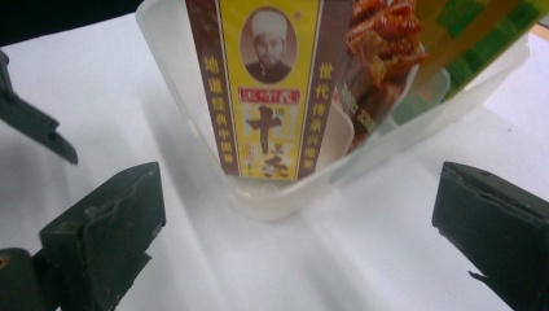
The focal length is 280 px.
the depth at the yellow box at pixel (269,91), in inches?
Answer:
roughly 5.0 in
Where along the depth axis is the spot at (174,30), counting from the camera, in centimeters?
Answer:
roughly 19.1 cm
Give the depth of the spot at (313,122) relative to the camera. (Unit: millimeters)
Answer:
roughly 140 mm
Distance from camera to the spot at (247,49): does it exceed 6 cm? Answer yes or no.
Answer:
yes
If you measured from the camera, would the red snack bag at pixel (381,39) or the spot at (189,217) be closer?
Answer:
the red snack bag at pixel (381,39)
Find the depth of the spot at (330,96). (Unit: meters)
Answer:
roughly 0.127 m
